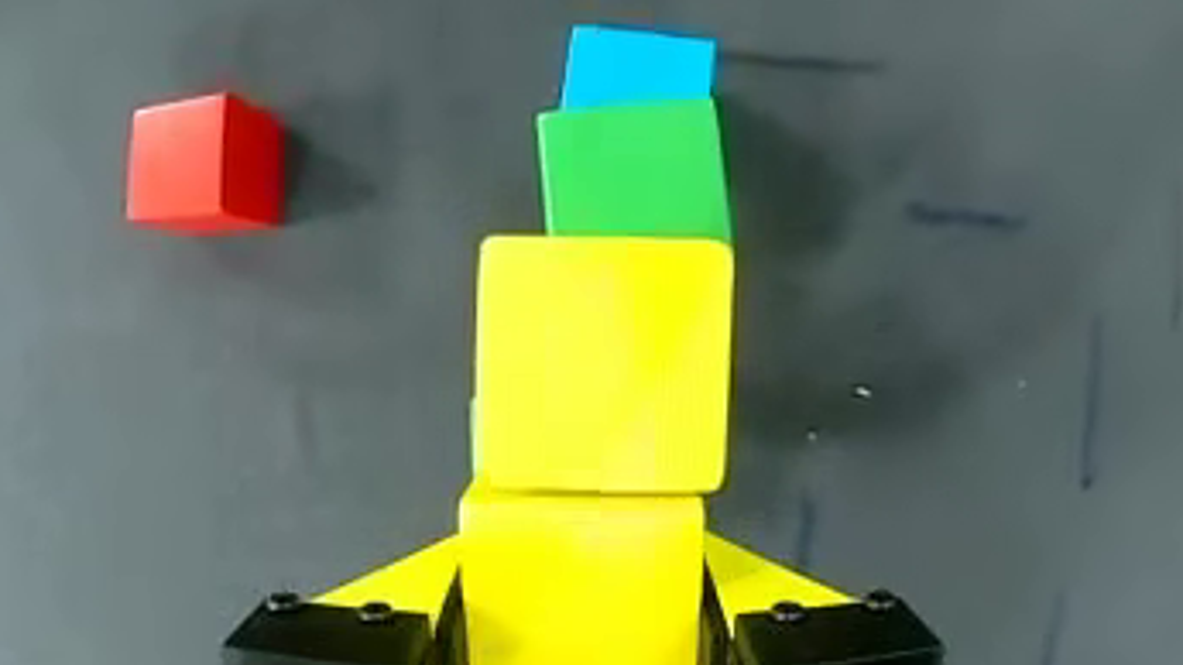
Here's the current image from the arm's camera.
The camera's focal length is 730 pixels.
Does a 5.7 centimetres opening suffice to grasp the yellow cube at (605, 330) across its width? (Y/N)
=> Y
The yellow cube at (605, 330) or the green cube at (629, 169): which one is farther away from the camera?
=> green cube
How far off is the yellow cube at (605, 330) from the red cube at (210, 159)? (Unit: centimetres) Round it. Number only.
=> 12
